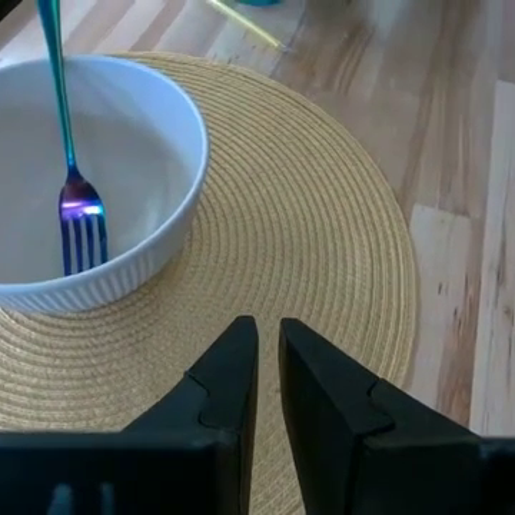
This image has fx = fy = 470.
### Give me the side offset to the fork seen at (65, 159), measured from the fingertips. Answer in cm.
Left: 11.0 cm.

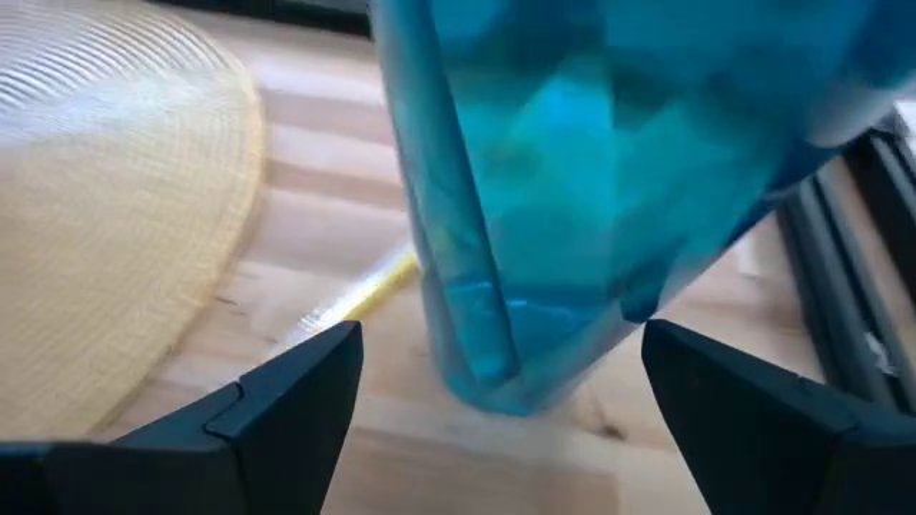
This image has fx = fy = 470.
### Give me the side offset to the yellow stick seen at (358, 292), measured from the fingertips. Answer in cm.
Left: 5.6 cm.

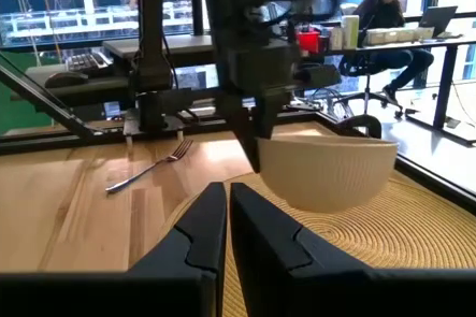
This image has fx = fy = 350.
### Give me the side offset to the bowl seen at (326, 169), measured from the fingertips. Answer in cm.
Right: 10.2 cm.

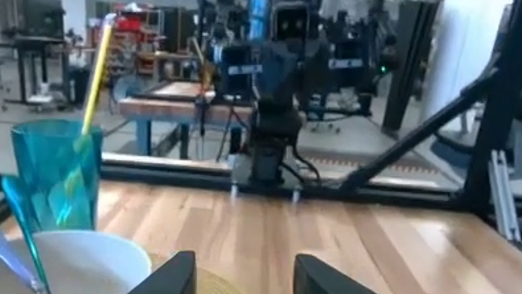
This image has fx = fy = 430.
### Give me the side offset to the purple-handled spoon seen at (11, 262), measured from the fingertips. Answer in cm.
Left: 18.3 cm.

